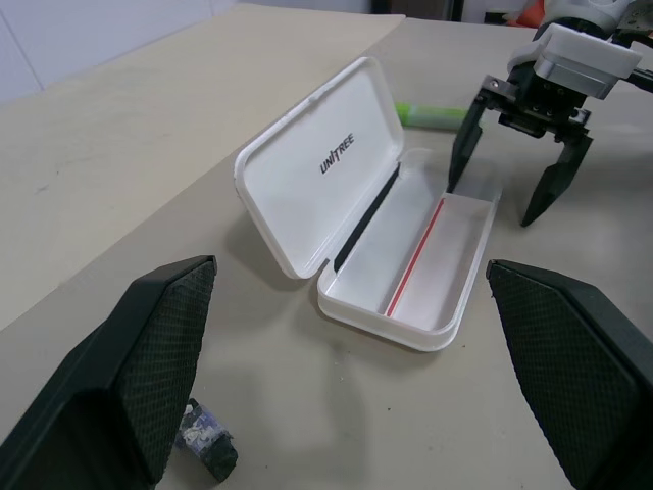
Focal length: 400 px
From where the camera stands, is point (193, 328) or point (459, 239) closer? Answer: point (193, 328)
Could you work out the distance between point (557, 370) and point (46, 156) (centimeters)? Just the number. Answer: 55.5
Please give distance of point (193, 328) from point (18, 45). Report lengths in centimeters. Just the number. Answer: 70.8
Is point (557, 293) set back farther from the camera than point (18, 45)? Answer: No.
